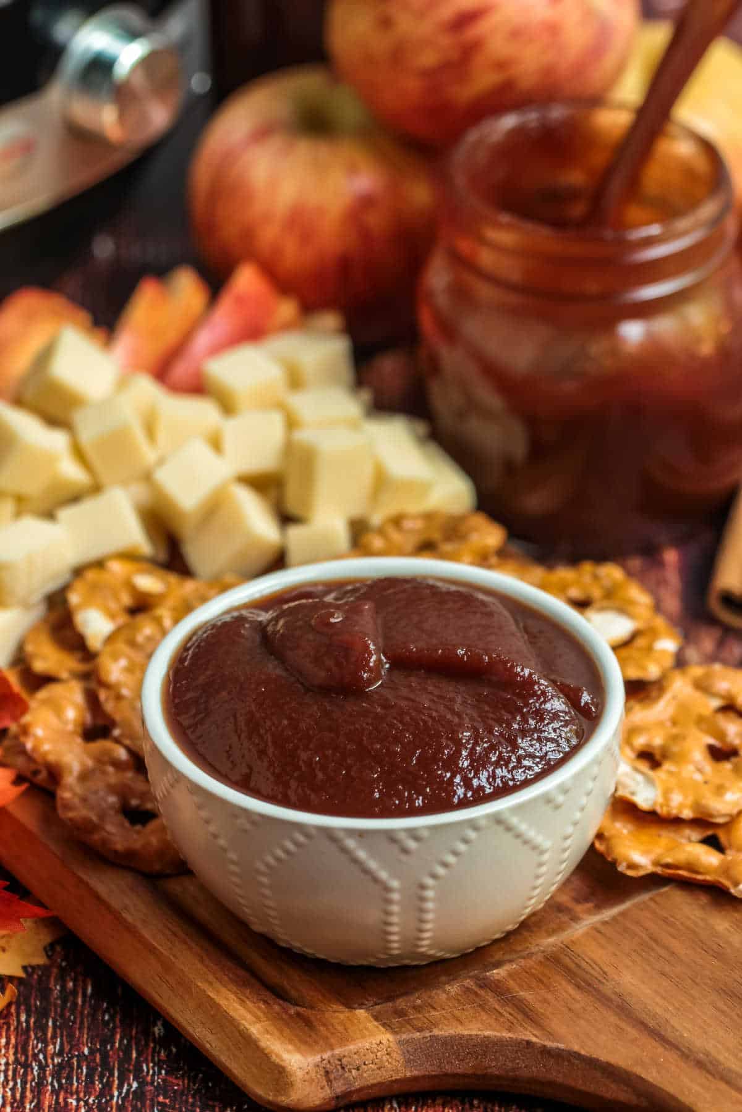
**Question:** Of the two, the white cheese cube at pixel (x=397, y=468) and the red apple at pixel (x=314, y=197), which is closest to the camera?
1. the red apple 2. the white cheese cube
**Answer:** 2.

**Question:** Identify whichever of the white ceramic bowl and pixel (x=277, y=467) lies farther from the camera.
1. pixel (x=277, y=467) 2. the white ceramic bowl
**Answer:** 1.

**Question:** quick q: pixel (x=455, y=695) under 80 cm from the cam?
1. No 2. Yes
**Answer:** 2.

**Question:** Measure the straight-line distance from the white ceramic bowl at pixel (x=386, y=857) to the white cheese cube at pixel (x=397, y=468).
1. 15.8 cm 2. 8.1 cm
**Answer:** 1.

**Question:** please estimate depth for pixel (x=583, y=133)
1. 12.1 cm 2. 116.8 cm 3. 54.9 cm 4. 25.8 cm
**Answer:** 3.

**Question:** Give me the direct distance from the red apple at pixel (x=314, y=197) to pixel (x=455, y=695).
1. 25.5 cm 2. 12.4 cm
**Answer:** 1.

